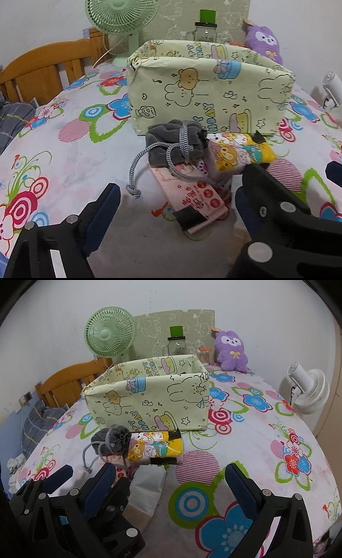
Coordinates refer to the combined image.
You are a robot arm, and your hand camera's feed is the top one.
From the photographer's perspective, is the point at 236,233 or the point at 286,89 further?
the point at 286,89

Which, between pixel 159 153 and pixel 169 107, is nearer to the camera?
pixel 159 153

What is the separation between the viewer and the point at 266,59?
20.1cm

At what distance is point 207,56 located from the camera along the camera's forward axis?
0.269 metres

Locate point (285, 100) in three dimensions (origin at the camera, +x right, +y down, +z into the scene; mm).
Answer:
(142, -48, 168)

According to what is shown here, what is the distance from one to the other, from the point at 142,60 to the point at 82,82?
0.330 meters

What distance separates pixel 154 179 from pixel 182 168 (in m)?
0.029

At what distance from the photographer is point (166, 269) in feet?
0.305

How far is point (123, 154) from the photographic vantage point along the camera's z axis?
184 millimetres

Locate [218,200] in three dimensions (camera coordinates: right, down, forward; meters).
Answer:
(0.040, 0.052, 0.129)

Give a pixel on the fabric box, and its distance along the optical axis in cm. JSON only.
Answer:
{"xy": [210, 92], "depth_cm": 16.5}

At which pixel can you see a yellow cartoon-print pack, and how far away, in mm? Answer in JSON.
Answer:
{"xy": [240, 153], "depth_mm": 149}

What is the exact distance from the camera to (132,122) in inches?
7.83

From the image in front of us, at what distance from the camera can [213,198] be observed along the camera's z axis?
0.131 m

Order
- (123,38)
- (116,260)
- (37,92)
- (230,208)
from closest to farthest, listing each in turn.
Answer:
(116,260)
(230,208)
(123,38)
(37,92)

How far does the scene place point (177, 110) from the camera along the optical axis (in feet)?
0.585

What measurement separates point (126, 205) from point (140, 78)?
0.117 meters

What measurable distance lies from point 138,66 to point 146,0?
340 millimetres

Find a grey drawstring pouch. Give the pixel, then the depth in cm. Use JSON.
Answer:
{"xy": [176, 141], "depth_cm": 14.6}

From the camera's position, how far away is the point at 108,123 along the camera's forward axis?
0.230 m
